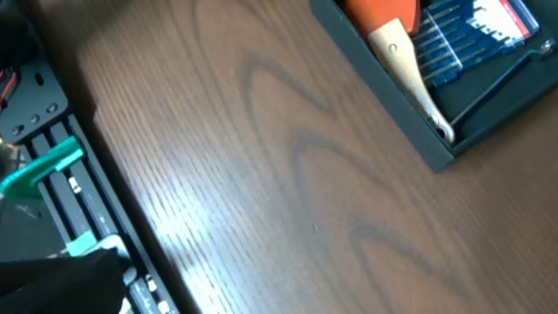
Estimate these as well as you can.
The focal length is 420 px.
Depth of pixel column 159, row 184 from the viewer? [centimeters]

41.4 centimeters from the camera.

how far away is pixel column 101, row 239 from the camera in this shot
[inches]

That's 15.6 inches.

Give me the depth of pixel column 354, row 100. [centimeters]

Looks like 39.8 centimeters.

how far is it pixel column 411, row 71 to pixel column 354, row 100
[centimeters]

They're about 6.5 centimeters apart.

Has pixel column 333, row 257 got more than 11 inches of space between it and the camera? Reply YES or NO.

YES

